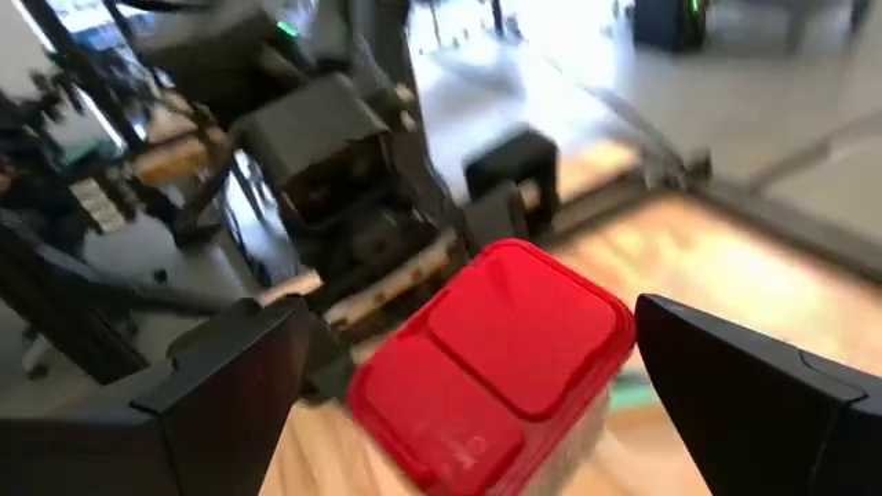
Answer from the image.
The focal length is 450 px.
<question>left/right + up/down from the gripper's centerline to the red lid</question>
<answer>left: 0.0 cm; down: 1.6 cm</answer>
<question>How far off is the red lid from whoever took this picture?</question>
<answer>11.2 cm</answer>
